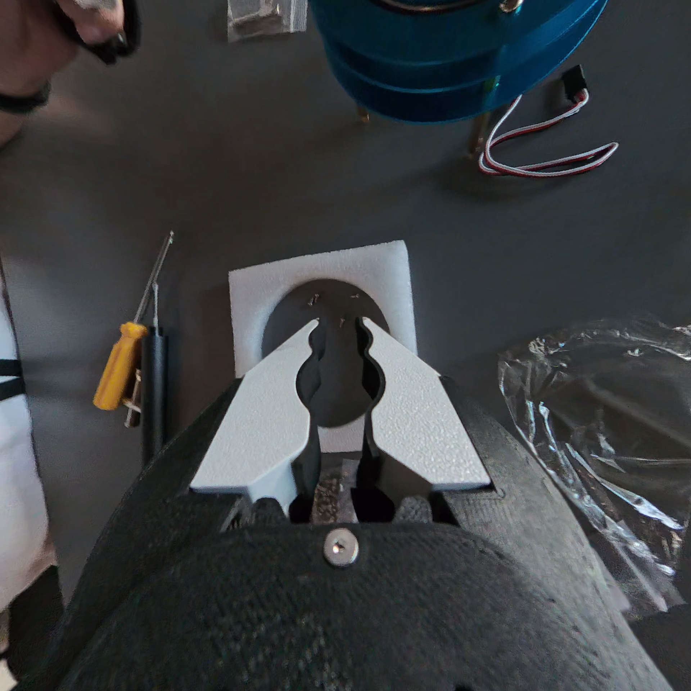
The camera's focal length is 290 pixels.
measured depth of the surface at [66, 591] = 10 inches.
depth to the rod at [153, 374] = 8 inches.
the surface at [120, 267] vs the surface at [682, 78] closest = The surface at [682, 78].
the yellow-handled screwdriver at [119, 364] distance from viewpoint = 8 inches.
the surface at [14, 470] depth (from camera) = 9 inches.
the surface at [224, 243] distance from viewpoint = 8 inches.
